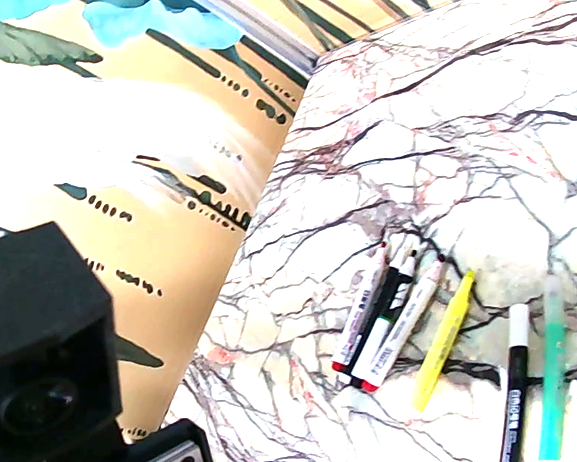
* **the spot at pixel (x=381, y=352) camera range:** 41.3 cm
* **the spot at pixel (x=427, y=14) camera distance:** 60.9 cm
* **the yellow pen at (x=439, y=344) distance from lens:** 37.3 cm
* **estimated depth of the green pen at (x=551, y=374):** 28.2 cm
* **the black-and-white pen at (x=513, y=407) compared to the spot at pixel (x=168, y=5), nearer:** the black-and-white pen at (x=513, y=407)
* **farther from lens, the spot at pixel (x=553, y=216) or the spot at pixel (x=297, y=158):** the spot at pixel (x=297, y=158)
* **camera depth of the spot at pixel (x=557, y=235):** 33.7 cm
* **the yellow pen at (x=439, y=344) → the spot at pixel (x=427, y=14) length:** 44.7 cm
